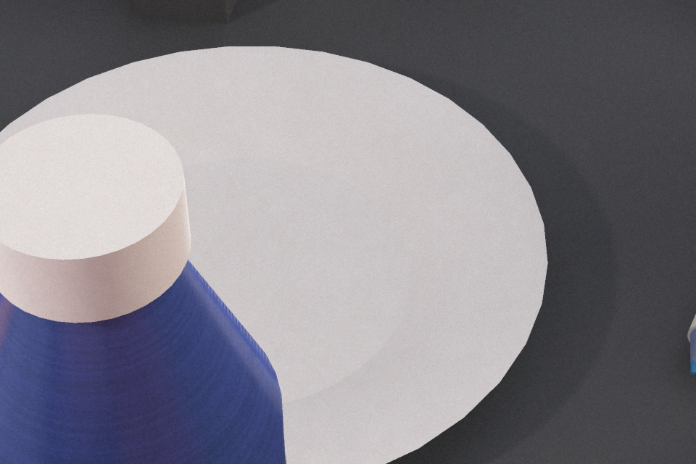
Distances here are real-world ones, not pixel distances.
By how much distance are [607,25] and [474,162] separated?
3.73 inches

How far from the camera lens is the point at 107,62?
20.75 inches

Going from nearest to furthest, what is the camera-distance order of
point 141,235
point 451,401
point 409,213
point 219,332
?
point 141,235
point 219,332
point 451,401
point 409,213

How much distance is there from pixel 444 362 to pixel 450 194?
0.205ft

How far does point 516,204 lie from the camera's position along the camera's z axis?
0.458 metres

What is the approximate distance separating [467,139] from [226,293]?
84 mm

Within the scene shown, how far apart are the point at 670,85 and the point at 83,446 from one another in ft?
1.024

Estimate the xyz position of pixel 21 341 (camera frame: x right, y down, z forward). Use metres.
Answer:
(-0.048, 0.016, 0.246)

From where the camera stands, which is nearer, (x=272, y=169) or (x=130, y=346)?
(x=130, y=346)

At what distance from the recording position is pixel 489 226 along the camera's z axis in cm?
45.6

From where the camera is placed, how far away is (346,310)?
44.7cm

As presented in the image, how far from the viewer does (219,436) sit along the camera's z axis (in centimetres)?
25.7

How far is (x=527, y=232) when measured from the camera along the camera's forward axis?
450 mm

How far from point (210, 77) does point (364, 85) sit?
4.6cm

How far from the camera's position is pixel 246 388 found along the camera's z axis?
26.3 centimetres

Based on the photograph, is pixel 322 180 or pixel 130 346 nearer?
pixel 130 346

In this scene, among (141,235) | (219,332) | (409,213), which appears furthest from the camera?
(409,213)

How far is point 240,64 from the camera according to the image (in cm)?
50.2

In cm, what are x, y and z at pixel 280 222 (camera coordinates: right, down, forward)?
(-1.9, -0.3, 47.0)

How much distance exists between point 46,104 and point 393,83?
102 millimetres

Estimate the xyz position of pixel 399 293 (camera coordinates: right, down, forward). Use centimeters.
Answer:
(1.4, 1.7, 45.1)

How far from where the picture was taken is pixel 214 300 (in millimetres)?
261

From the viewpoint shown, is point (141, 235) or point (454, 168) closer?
point (141, 235)
